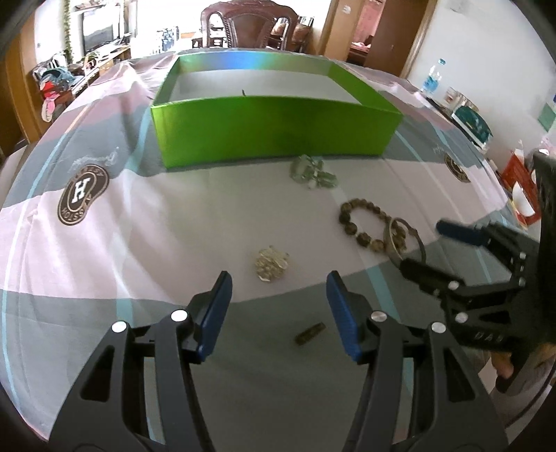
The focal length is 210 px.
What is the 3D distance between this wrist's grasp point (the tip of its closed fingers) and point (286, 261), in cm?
2.8

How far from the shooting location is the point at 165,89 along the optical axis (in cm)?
17.6

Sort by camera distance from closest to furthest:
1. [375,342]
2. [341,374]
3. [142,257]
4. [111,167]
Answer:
1. [375,342]
2. [341,374]
3. [142,257]
4. [111,167]

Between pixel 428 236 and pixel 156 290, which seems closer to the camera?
pixel 156 290

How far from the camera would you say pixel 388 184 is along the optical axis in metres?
0.235

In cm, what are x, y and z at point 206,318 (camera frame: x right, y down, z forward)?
(-2.9, 4.0, 7.6)

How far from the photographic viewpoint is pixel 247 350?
11.8cm

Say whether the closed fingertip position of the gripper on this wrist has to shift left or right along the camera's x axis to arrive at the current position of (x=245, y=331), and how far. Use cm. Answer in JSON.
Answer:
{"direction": "left", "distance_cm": 2.1}

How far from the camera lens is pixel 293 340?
0.416 feet

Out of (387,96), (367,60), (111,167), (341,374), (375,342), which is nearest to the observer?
(375,342)

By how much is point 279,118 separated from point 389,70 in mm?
3174

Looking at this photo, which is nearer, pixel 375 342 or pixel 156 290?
pixel 375 342

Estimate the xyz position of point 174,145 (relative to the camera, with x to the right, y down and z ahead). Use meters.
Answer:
(-0.094, -0.068, 0.169)

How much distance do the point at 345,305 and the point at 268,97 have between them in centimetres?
16.1

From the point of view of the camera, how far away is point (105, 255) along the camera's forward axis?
13.0cm

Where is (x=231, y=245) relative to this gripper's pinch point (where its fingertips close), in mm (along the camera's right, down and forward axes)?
(-36, -15, 28)

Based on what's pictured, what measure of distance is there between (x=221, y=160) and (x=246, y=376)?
190 mm

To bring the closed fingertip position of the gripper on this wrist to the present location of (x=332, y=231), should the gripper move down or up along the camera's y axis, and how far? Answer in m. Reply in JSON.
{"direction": "up", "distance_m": 0.025}

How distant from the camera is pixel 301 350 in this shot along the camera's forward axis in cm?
12.3

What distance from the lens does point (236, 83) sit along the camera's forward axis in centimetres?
30.0

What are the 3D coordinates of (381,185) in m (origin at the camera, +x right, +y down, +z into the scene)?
(0.123, -0.041, 0.231)

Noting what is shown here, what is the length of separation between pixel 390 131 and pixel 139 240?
29.4cm

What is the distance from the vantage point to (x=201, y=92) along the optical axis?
0.289 metres

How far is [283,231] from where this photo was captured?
0.174 metres

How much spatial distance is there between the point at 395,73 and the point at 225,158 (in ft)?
10.207

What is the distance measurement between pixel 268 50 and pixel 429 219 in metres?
0.699

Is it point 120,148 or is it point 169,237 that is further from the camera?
point 120,148
